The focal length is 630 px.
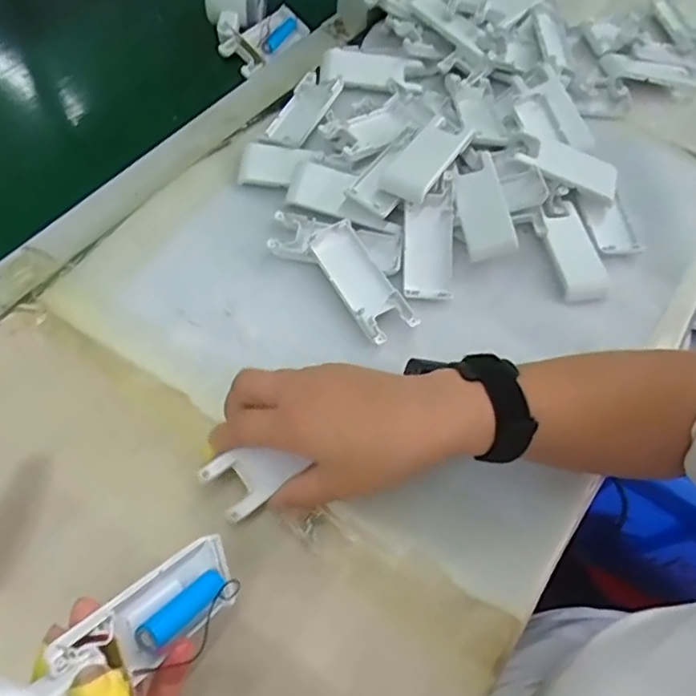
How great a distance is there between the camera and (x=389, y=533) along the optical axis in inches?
15.79

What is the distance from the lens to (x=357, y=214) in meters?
0.512

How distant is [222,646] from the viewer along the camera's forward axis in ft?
1.184

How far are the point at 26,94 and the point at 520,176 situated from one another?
0.454 m

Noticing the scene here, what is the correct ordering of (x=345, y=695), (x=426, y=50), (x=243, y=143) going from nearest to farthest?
(x=345, y=695)
(x=243, y=143)
(x=426, y=50)

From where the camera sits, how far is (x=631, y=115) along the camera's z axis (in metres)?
0.590

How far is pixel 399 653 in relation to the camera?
36.6 cm

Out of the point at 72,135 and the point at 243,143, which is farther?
the point at 72,135

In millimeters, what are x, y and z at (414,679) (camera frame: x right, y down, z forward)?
(38, 189, 360)

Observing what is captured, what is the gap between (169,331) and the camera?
0.461 m

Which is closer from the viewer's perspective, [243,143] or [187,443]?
[187,443]

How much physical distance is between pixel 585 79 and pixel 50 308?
20.02 inches

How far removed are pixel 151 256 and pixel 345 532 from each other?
0.253 meters

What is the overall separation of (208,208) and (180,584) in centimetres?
30.2

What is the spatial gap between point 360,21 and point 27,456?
0.505 metres

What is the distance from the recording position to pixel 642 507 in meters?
0.559

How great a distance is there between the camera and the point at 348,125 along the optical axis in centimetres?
51.8

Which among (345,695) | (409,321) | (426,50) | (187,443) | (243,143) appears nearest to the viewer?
(345,695)

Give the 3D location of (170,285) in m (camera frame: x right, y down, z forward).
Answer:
(-0.135, -0.047, 0.480)

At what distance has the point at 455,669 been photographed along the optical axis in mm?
365

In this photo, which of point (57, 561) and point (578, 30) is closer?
point (57, 561)

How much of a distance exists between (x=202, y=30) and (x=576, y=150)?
1.209 feet

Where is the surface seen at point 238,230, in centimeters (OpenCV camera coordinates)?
(-8.8, -9.4, 50.7)
